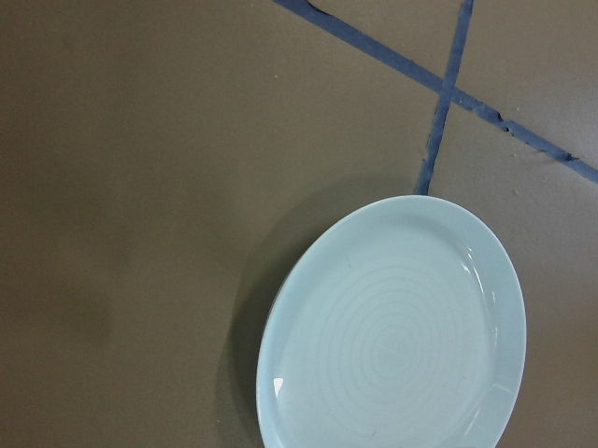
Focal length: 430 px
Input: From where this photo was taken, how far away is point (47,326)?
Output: 185 millimeters.
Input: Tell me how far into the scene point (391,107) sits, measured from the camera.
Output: 258 millimeters.
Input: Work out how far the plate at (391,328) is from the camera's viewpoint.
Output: 261 millimeters.
